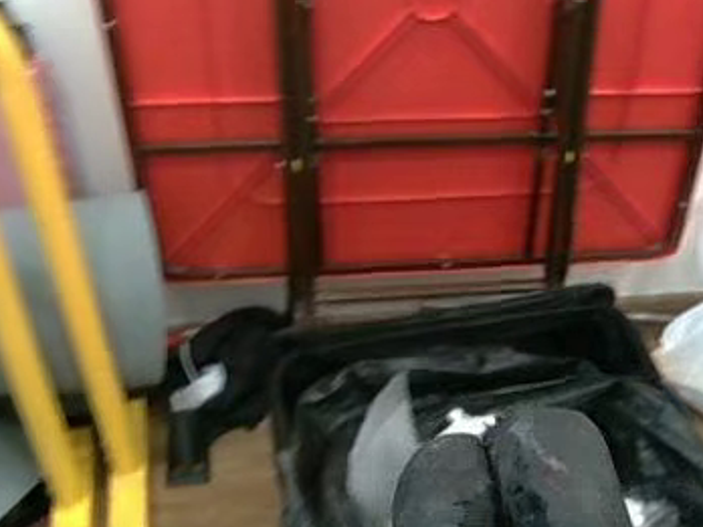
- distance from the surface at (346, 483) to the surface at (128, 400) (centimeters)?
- Around 53.7 centimeters.
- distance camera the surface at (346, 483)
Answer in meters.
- Depth: 0.827 meters.
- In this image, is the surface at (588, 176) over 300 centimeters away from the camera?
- no
